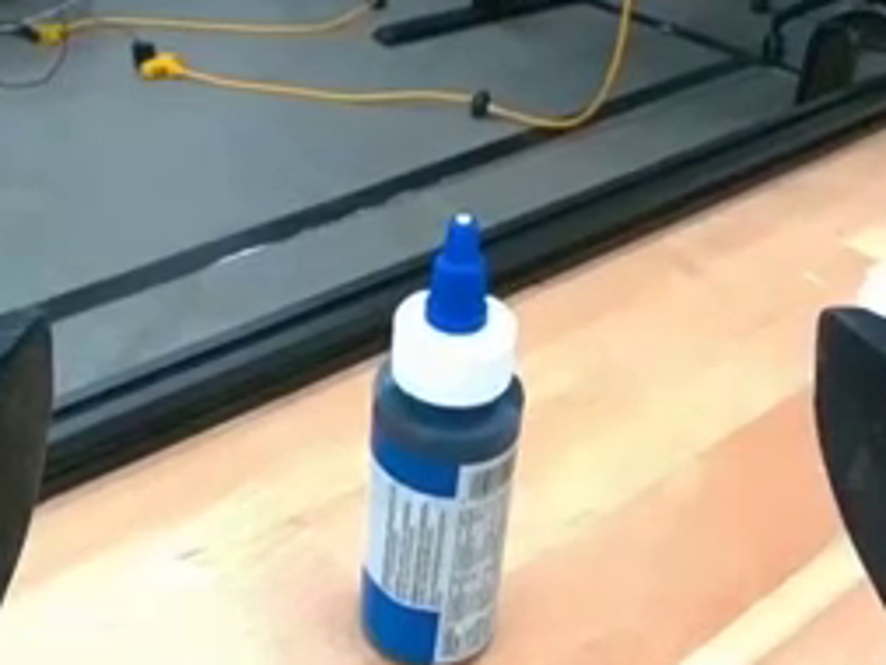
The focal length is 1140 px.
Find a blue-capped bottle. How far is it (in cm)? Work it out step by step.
Pixel: (446, 397)
Endpoints: (374, 433), (513, 450)
Apparent span = √((513 - 374)² + (450 - 433)²) = 140 px
Actual span ≈ 3.1 cm
Distance from the camera = focal length · actual span / apparent span = 1140 · 3.1 / 140 = 25.2 cm
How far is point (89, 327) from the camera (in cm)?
178.6
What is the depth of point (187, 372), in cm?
36.6
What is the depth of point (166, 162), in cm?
229.2
